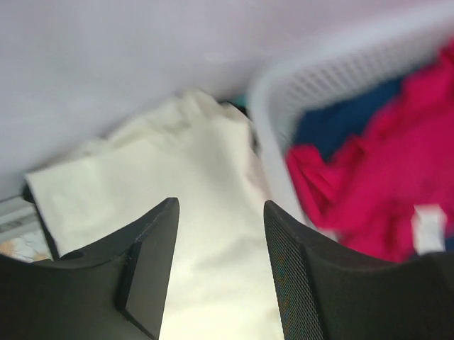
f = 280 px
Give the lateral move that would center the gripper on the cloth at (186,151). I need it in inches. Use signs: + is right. -1.2
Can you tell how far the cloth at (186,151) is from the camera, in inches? 9.7
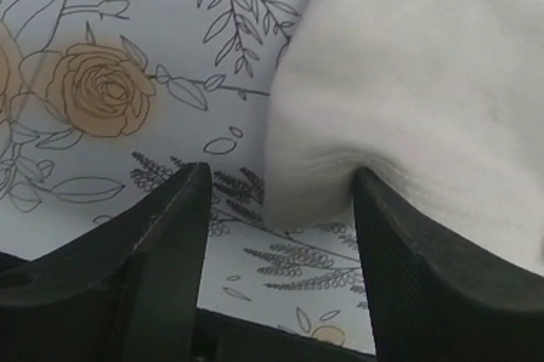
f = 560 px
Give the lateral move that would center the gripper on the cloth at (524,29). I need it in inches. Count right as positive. 2.3
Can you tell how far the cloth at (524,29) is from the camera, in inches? 5.2
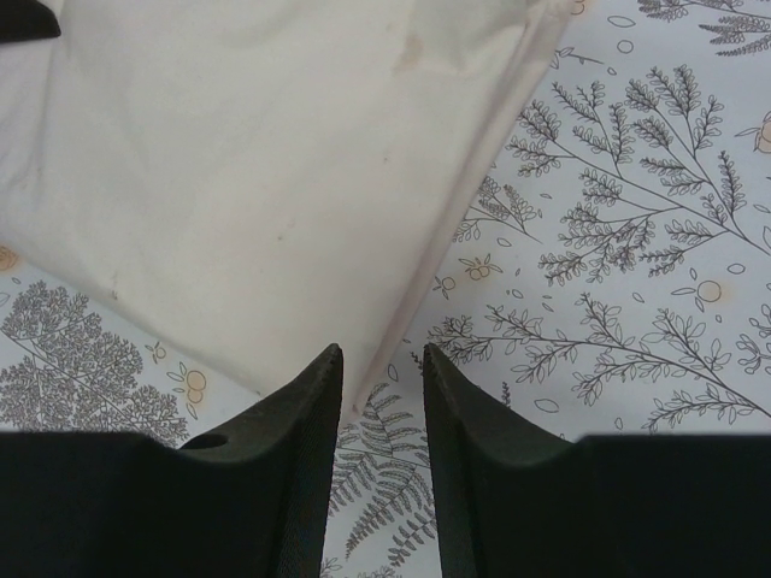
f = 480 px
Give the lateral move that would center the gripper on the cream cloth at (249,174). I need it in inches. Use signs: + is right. -2.3
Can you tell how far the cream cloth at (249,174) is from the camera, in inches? 8.3
